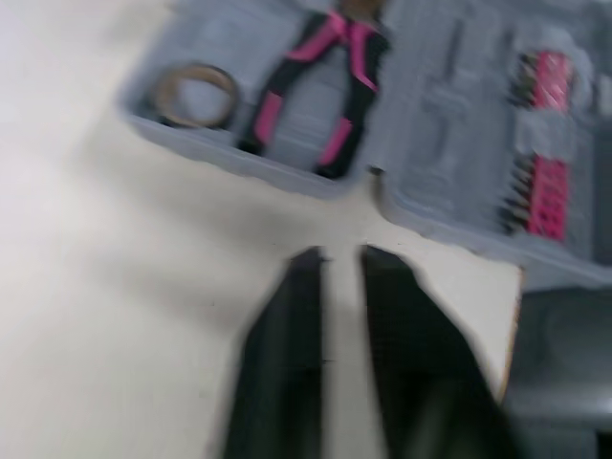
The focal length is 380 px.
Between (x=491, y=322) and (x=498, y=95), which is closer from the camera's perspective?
(x=491, y=322)

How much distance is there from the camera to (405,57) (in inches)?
8.02

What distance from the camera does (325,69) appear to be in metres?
0.21

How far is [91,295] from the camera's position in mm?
153

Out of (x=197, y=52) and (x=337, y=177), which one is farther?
(x=197, y=52)

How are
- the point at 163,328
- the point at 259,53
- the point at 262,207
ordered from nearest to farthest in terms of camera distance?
the point at 163,328
the point at 262,207
the point at 259,53

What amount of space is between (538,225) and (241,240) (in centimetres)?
13.5

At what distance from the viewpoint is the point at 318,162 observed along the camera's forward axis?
18.1cm

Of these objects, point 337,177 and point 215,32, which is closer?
point 337,177

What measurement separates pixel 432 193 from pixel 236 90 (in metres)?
0.11

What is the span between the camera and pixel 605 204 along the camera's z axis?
0.614 ft

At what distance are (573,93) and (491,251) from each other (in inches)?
4.72

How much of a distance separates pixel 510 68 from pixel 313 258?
0.20m

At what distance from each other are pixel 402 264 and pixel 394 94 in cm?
13.5

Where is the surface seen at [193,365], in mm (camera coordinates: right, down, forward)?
(-44, 55, 147)

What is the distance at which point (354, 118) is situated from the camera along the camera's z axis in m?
0.18

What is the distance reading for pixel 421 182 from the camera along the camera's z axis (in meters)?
0.18

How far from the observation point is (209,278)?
162mm

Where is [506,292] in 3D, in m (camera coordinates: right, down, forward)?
(0.092, 0.030, 0.170)

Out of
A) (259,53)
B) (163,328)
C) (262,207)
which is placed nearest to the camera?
(163,328)

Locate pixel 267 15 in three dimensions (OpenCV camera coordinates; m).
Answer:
(-0.023, -0.125, 0.219)

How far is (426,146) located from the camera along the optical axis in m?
0.19

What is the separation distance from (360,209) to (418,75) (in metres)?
0.08
